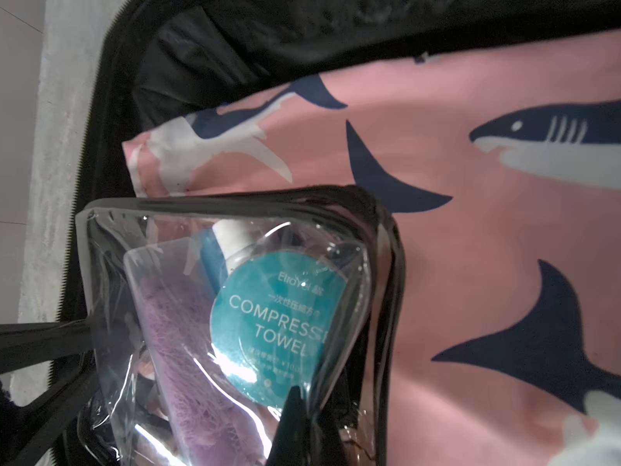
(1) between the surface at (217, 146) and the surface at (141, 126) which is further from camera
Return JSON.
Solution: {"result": "surface at (141, 126)"}
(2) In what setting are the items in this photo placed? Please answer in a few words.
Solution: Inside an open black zippered case
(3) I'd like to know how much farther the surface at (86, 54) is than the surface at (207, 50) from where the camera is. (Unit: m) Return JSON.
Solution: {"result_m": 0.179}
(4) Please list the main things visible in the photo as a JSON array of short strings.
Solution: ["transparent pouch", "round teal towel package", "fluffy purple item", "white-capped item", "pink shark-print fabric", "black zippered case"]
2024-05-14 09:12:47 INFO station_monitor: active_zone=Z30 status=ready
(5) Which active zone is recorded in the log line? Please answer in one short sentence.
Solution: The recorded active zone is Z30.
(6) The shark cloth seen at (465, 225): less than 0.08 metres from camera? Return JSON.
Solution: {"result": false}
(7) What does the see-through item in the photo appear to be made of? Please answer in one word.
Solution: Plastic
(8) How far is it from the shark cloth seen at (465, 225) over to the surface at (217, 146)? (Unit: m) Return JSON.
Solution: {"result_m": 0.139}
